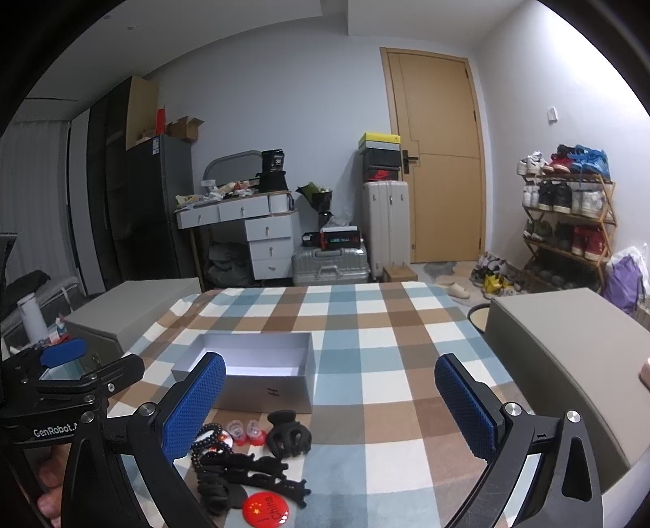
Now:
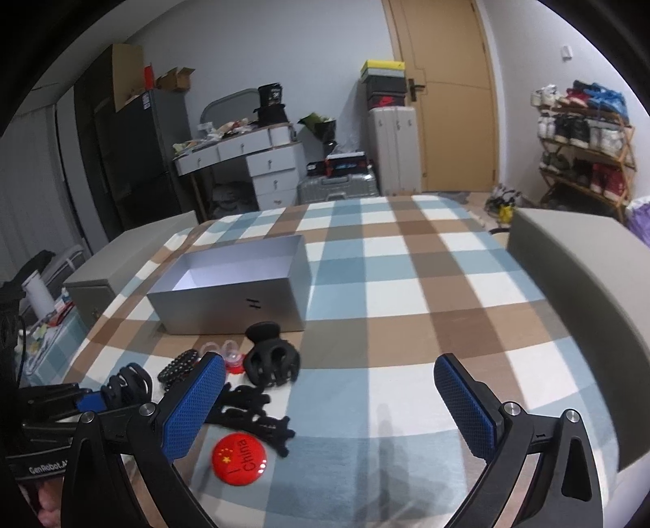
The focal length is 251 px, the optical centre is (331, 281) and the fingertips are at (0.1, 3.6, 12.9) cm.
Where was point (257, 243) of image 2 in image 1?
[269, 336]
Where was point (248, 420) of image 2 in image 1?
[272, 482]
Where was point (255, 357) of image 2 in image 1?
[276, 436]
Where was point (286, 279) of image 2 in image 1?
[303, 377]
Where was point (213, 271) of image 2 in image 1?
[229, 353]
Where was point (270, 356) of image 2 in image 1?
[289, 436]
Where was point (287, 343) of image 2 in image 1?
[300, 425]
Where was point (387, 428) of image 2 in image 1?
[383, 487]
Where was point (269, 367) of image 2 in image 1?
[289, 445]
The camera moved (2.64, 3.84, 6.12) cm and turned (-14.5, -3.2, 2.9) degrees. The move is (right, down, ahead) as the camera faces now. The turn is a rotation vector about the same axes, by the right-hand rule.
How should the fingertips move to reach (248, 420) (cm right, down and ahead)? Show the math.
In image 1: (272, 482)
Lens distortion: noticeable, but triangulation still works here
Corrected for the turn = (272, 482) rotated by (14.5, 3.2, -2.9) degrees = (301, 394)
Parallax in x = 301 - 248 = 53 px
Pixels from centre = 301 - 331 = -30 px
Depth = (focal length · move right - pixels from centre · move ahead) / parallax = (251 · 2.64 - (-30) · 6.12) / 53 = (662.64 - (-183.6)) / 53 = 846.24 / 53 = 16.0 cm
Right of the camera ≈ -6.2 cm
Down from the camera ≈ 10.4 cm
From the fingertips = (right, down, depth) - fingertips = (-6.2, 10.4, 16.0) - (0.1, 3.6, 12.9) = (-6.3, 6.8, 3.1) cm
Would closing now pinch that exact spot? no
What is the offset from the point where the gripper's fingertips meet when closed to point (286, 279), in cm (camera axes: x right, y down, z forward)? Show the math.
In image 1: (303, 377)
Lens distortion: small
Corrected for the turn = (303, 377) rotated by (14.5, 3.2, -2.9) degrees = (321, 310)
Parallax in x = 321 - 286 = 35 px
Pixels from centre = 321 - 331 = -10 px
Depth = (focal length · move right - pixels from centre · move ahead) / parallax = (251 · 2.64 - (-10) · 6.12) / 35 = (662.64 - (-61.2)) / 35 = 723.84 / 35 = 20.7 cm
Right of the camera = (x - centre x) · depth / focal length = (286 - 331) · 20.7 / 251 = -3.7 cm
Down from the camera = (y - centre y) · depth / focal length = (279 - 281) · 20.7 / 251 = -0.2 cm
From the fingertips = (right, down, depth) - fingertips = (-3.7, -0.2, 20.7) - (0.1, 3.6, 12.9) = (-3.8, -3.8, 7.8) cm
Would closing now pinch that exact spot? no
